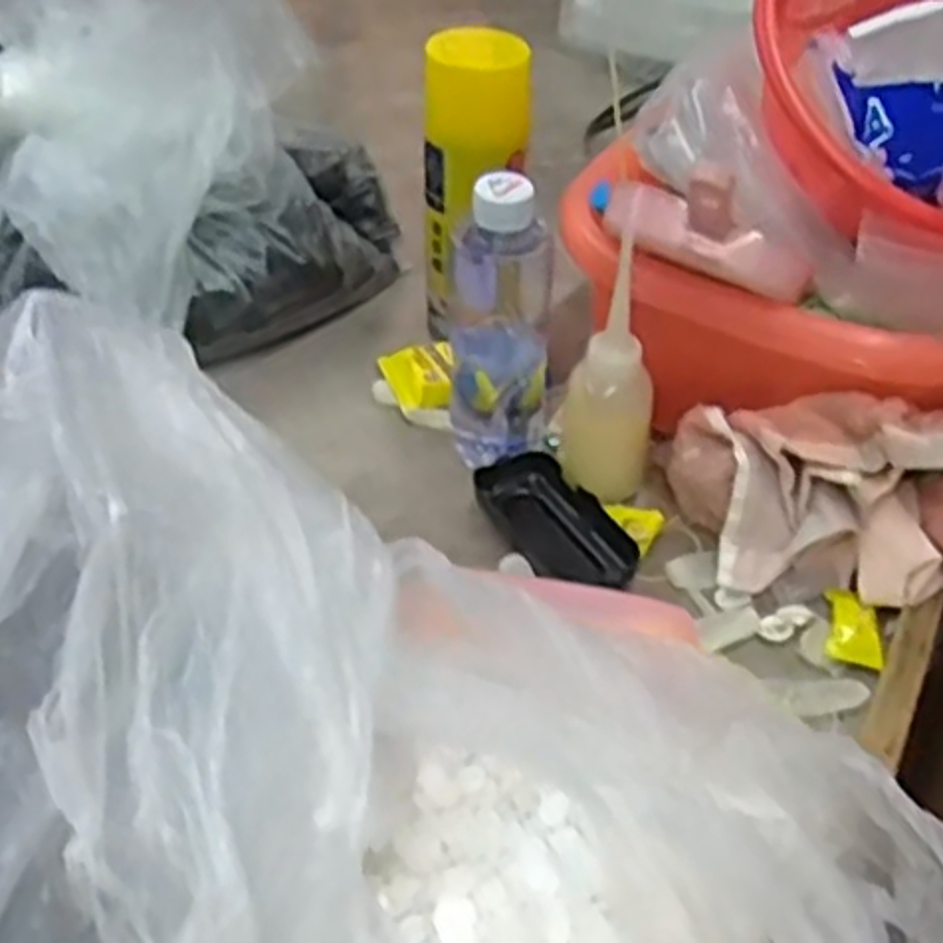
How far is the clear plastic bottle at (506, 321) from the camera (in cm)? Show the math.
Edge pixels: (504, 171), (489, 465)
Physical size ≈ 16.8 cm
Size in the image = √((504 - 489)² + (465 - 171)²) = 294 px
Focal length ≈ 1140 px
Distance = focal length · physical size / size in the image = 1140 · 16.8 / 294 = 65.1 cm
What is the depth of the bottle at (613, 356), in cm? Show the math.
Edge pixels: (630, 228), (596, 497)
Physical size ≈ 15.2 cm
Size in the image = √((630 - 596)² + (497 - 228)²) = 271 px
Distance = focal length · physical size / size in the image = 1140 · 15.2 / 271 = 63.9 cm
